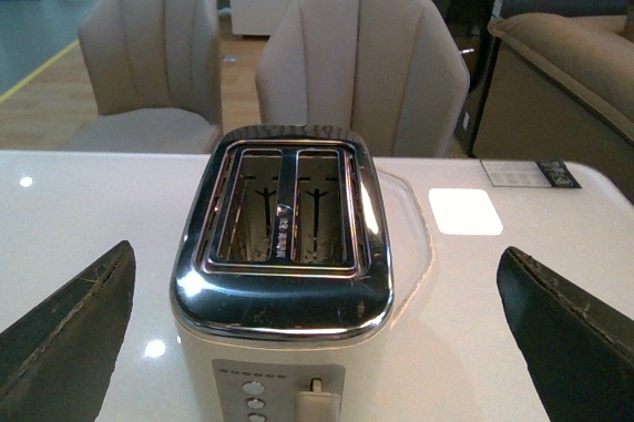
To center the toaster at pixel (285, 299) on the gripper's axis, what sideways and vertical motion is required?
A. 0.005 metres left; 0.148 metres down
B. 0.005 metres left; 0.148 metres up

A.

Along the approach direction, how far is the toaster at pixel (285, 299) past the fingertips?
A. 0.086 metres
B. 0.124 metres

B.

